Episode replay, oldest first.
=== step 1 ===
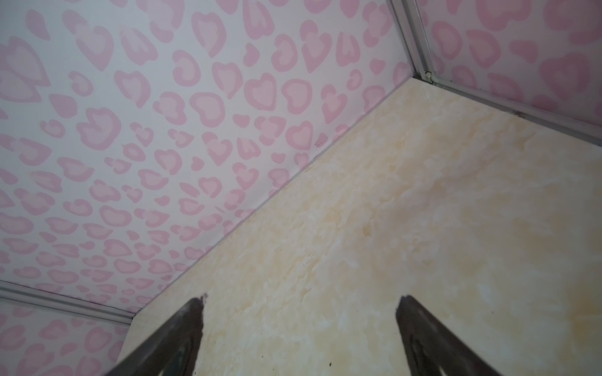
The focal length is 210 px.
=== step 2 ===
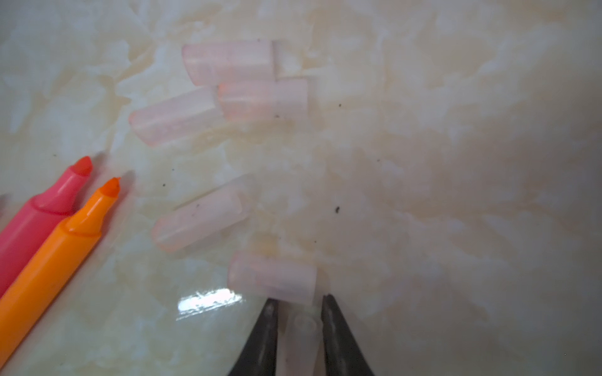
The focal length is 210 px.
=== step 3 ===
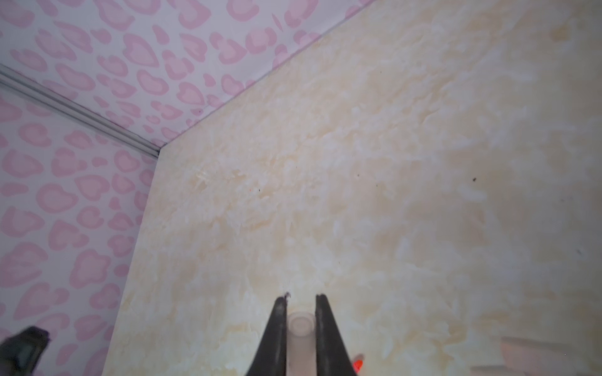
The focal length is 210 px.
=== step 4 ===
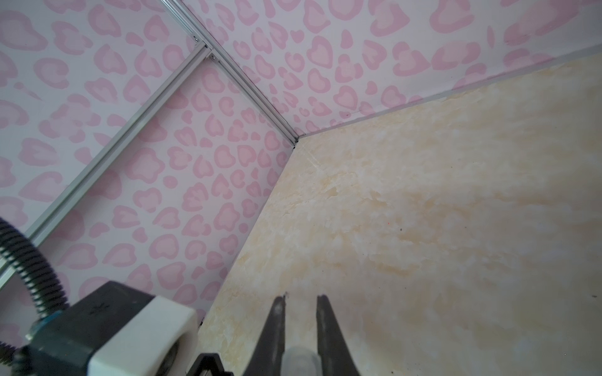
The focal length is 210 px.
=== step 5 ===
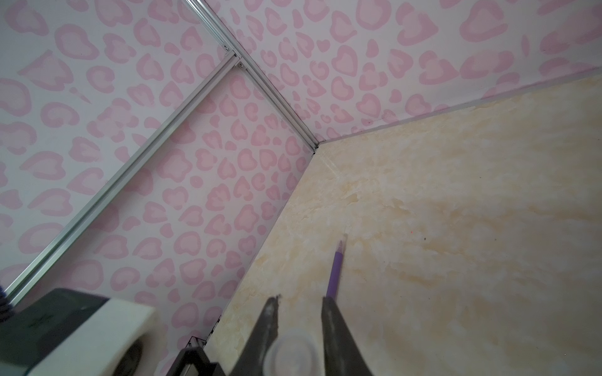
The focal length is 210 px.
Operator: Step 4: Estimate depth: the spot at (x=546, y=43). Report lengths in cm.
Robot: about 33.5 centimeters
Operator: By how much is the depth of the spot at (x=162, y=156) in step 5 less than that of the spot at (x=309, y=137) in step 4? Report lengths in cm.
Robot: 16.1 centimeters
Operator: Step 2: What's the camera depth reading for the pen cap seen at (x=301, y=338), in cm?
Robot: about 9.8 centimeters
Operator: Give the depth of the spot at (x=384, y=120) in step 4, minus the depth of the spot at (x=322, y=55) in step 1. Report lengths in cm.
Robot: 8.0 centimeters
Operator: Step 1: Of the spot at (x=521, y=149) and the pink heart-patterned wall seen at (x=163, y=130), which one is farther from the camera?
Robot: the pink heart-patterned wall seen at (x=163, y=130)
